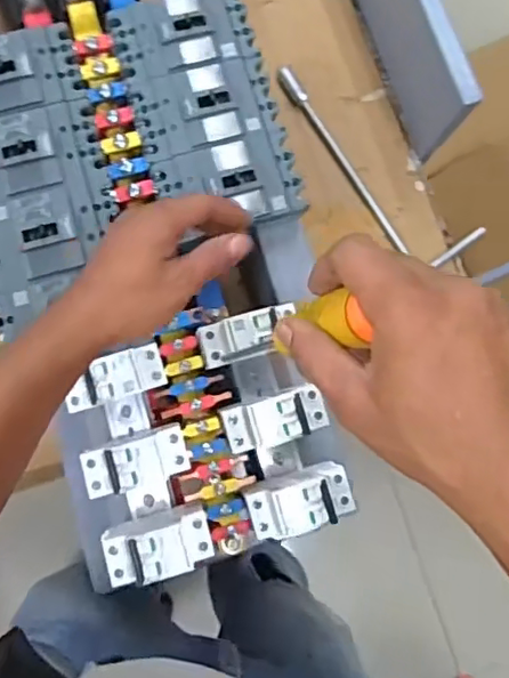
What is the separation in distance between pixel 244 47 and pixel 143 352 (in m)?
0.293

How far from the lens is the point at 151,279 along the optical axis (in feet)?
1.317

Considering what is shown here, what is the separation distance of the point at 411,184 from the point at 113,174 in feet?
1.149

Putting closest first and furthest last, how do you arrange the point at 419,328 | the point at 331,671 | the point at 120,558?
the point at 419,328 → the point at 120,558 → the point at 331,671

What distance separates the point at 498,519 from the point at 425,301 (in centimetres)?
8.9

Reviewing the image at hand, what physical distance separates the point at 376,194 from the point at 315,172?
0.073 meters

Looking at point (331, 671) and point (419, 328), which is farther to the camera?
point (331, 671)

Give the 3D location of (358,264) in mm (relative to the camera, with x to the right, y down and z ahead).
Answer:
(45, -35, 291)

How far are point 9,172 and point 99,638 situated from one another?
1.381 feet

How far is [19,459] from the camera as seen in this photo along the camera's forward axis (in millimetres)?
387

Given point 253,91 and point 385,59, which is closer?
point 253,91

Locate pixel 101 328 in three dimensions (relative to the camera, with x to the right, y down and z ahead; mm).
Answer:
(-97, -8, 397)

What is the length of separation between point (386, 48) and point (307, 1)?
11.2cm

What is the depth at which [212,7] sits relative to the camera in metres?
0.566

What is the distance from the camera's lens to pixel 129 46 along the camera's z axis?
55.1cm

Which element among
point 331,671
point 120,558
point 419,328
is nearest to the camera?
point 419,328

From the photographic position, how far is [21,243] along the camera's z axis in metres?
0.514

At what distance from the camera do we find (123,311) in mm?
400

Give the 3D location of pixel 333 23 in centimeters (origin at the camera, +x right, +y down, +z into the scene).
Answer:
(9.3, -37.8, 74.5)

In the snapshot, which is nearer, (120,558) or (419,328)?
(419,328)

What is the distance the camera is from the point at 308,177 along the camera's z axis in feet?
2.393

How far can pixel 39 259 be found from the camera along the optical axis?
51.8 centimetres

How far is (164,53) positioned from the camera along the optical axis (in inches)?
21.77
